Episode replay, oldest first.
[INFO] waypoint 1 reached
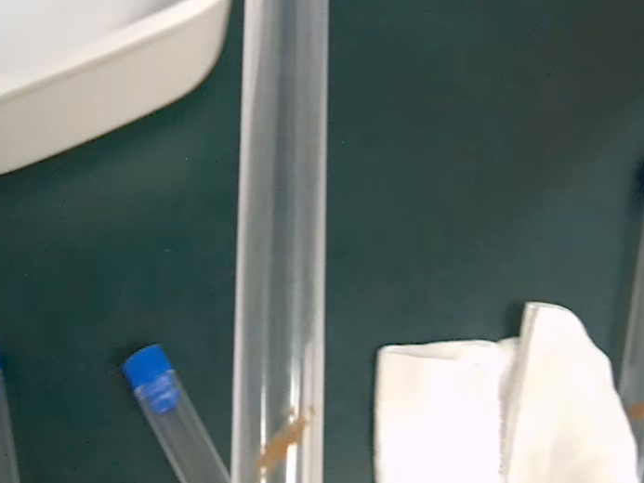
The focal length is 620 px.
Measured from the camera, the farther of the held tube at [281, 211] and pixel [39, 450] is pixel [39, 450].
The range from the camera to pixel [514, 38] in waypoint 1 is 31 cm.
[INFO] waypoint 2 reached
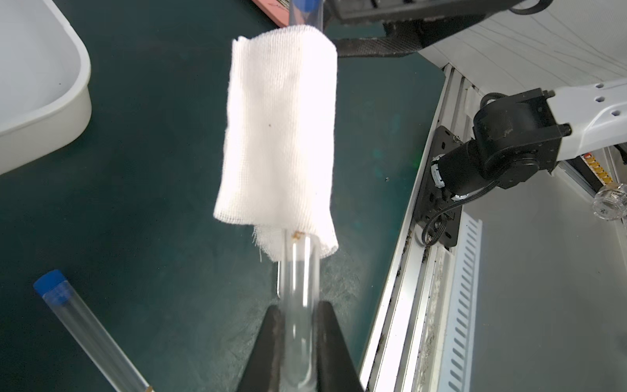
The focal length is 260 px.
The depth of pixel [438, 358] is 32 cm.
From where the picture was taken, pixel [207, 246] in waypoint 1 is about 25 cm away.
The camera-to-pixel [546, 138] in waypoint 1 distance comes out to 29 cm.
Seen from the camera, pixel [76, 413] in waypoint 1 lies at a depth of 21 cm.
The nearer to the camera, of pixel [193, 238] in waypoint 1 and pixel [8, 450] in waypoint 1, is pixel [8, 450] in waypoint 1.
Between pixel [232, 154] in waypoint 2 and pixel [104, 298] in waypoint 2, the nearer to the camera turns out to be pixel [232, 154] in waypoint 2.
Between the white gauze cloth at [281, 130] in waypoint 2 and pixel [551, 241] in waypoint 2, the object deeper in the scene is pixel [551, 241] in waypoint 2.
